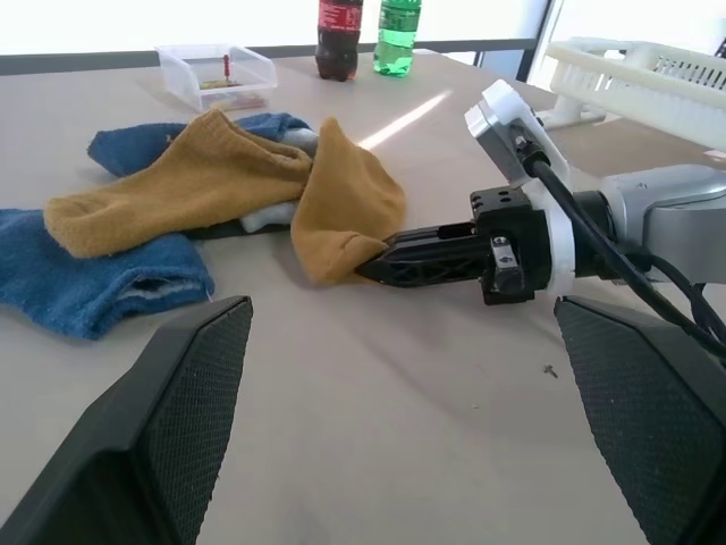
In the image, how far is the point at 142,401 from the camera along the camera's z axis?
6.1cm

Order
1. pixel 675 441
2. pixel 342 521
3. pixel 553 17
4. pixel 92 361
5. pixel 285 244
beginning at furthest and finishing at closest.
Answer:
pixel 553 17 → pixel 285 244 → pixel 92 361 → pixel 342 521 → pixel 675 441

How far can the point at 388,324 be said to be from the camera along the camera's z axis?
240mm

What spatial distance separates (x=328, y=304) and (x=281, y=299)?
0.026 metres

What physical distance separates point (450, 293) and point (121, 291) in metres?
0.177

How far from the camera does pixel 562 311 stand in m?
0.106

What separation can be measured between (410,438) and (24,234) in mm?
212

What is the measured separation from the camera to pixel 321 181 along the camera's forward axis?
0.294 m

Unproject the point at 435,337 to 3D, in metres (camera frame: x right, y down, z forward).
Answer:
(0.038, 0.033, 0.237)

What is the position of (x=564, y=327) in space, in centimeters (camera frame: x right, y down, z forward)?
(4.7, 1.2, 10.4)

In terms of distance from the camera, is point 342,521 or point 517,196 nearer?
point 342,521

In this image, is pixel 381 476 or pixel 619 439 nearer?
pixel 619 439

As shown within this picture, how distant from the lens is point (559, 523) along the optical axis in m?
0.162

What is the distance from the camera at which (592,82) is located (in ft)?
1.590

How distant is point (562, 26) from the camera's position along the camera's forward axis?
1.285 meters

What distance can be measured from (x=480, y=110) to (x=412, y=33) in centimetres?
51.7

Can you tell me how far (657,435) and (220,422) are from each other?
0.241ft

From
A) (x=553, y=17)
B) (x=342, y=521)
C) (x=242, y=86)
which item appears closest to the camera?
(x=342, y=521)

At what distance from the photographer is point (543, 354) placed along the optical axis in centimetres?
23.6

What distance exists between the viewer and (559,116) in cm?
58.0

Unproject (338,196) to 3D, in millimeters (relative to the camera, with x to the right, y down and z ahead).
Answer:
(-16, -51, 297)

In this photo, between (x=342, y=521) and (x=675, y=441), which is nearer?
(x=675, y=441)

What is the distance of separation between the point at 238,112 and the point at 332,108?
0.114 m
